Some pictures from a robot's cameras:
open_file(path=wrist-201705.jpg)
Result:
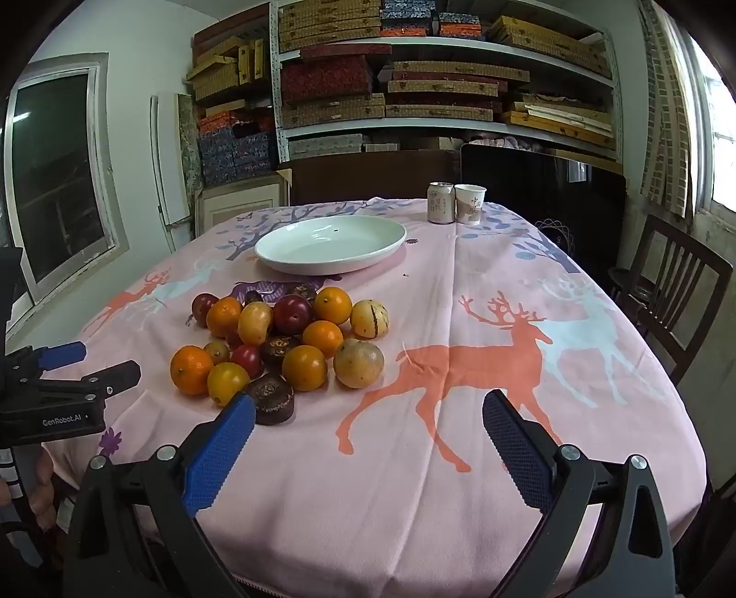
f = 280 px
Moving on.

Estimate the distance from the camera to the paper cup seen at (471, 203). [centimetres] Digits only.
55.1
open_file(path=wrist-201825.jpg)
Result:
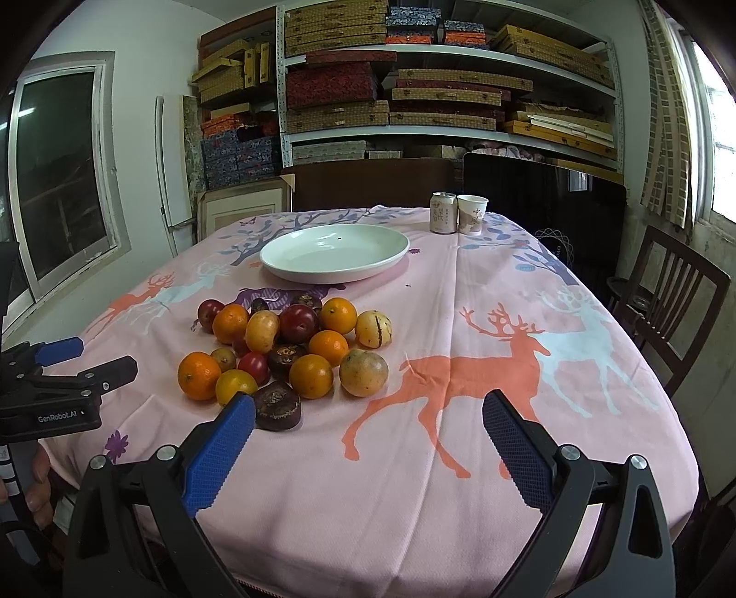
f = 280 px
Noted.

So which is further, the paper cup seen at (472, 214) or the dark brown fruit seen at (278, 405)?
paper cup
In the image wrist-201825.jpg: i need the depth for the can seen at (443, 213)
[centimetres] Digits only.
58.5
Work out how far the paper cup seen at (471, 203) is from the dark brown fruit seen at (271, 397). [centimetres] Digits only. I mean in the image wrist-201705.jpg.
55.0
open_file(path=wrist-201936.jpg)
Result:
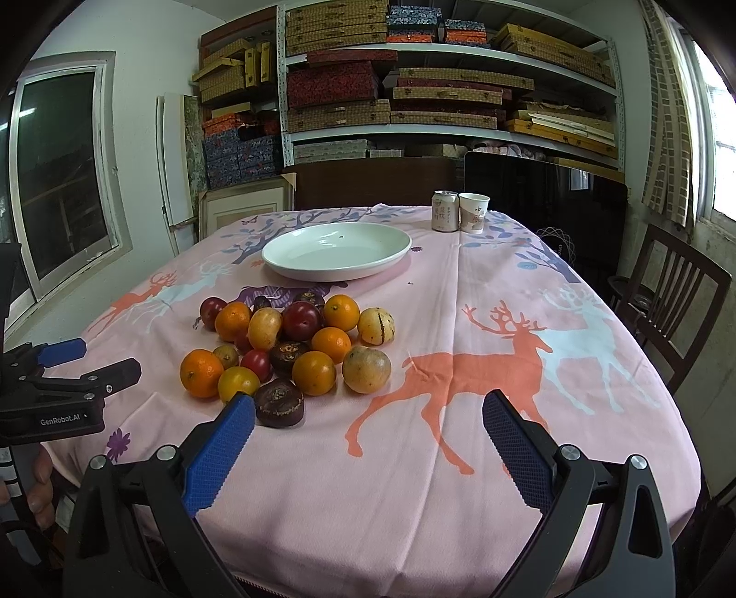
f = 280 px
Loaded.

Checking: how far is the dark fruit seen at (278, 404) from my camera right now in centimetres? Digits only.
19.9
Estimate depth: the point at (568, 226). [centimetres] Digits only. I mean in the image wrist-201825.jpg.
111.5
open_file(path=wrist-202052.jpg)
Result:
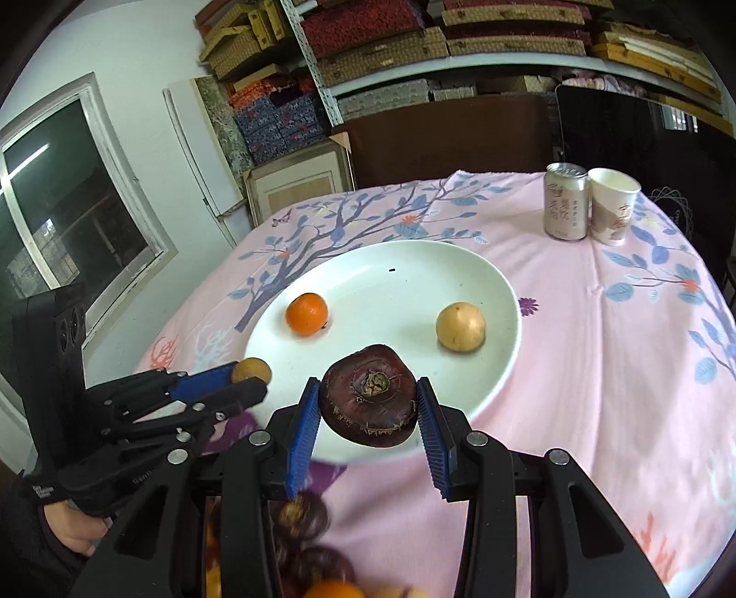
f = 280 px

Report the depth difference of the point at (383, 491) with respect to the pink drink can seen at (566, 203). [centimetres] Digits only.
-9.0
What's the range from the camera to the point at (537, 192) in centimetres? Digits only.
38.4
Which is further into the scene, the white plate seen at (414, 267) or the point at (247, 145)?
point at (247, 145)
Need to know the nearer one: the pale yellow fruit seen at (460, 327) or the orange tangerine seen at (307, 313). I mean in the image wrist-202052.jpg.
pale yellow fruit
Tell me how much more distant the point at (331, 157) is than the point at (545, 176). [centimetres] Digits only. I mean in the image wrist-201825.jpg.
27.0
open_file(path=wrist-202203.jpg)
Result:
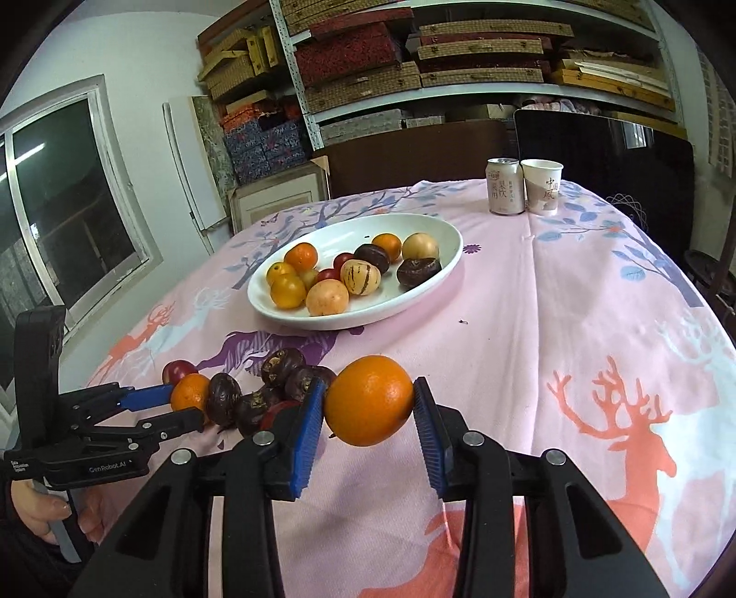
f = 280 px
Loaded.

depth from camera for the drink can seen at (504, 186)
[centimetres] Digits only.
37.4
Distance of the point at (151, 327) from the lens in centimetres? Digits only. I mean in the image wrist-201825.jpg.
32.1
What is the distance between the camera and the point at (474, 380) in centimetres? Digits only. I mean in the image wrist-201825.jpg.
23.5
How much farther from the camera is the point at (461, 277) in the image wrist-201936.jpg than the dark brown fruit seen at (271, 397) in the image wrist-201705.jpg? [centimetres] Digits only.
21.1
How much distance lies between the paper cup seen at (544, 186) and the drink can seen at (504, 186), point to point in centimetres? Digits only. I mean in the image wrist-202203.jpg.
6.5
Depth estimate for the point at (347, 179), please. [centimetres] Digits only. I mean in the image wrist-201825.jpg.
130.8
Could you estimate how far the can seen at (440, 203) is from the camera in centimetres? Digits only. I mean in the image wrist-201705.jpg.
57.2
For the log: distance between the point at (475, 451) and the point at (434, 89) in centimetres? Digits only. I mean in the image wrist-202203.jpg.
128.5
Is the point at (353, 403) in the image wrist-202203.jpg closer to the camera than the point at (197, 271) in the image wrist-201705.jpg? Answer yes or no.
yes
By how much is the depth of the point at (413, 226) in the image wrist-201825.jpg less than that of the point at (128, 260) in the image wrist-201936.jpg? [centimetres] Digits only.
37.2
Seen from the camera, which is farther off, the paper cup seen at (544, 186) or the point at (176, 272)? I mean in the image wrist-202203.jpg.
point at (176, 272)
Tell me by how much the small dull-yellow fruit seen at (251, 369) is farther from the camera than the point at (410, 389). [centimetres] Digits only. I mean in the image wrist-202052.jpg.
6.5
